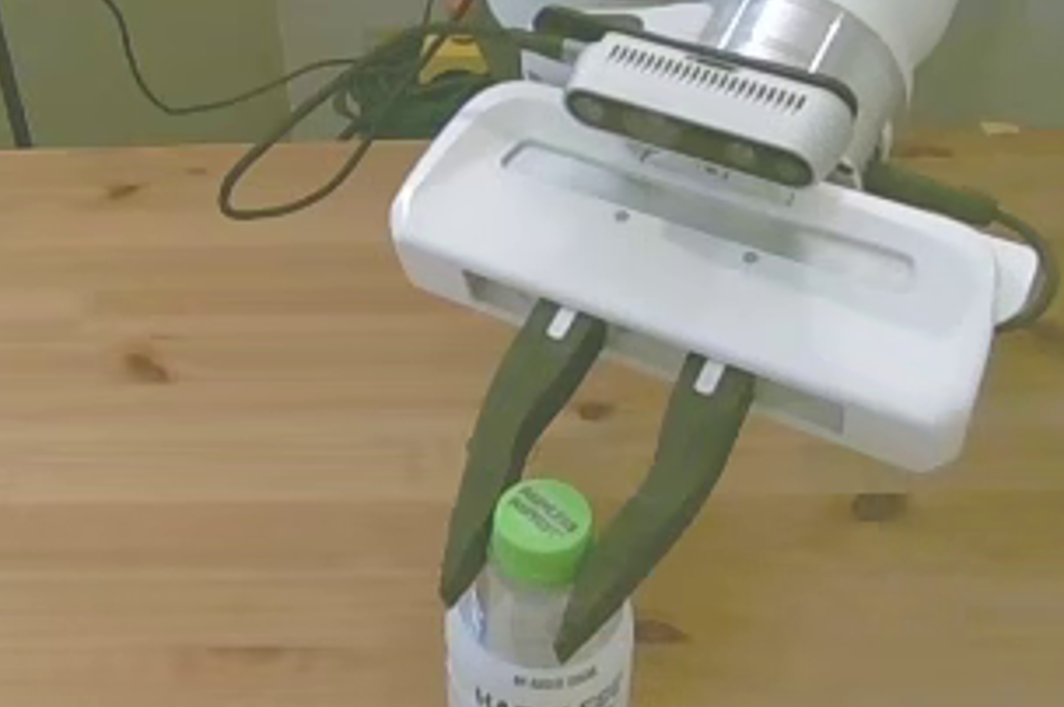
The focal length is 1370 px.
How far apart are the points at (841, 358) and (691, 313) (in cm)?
4.7
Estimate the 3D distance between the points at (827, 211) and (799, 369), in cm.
5.8
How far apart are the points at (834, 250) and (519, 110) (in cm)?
12.0
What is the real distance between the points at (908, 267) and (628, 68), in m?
0.114
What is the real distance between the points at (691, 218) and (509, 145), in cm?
7.2
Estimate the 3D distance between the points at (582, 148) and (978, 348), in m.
0.146
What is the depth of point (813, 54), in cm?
44.9
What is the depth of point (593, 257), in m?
0.448
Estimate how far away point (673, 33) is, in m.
0.469
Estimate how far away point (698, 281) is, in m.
0.435
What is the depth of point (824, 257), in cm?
43.3
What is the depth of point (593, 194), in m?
0.463
